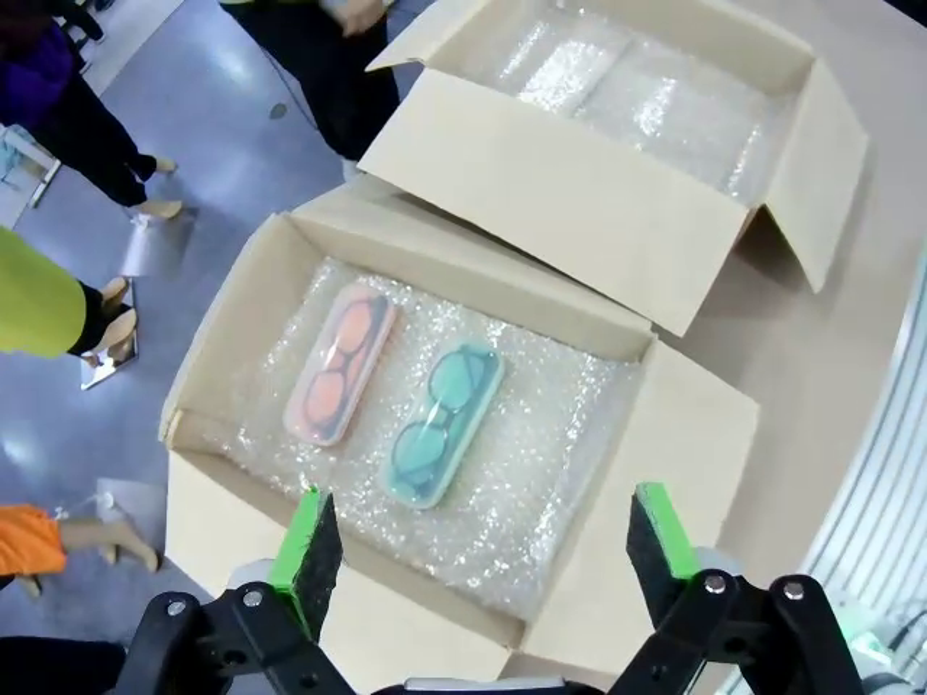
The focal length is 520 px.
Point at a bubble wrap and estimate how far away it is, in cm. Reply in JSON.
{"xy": [487, 542], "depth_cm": 44.6}
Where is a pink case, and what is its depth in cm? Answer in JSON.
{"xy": [355, 329], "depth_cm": 52.8}
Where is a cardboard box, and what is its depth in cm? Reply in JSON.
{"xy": [548, 184], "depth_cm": 43.6}
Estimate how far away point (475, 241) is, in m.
0.457
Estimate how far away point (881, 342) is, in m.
0.417
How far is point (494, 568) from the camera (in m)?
0.438
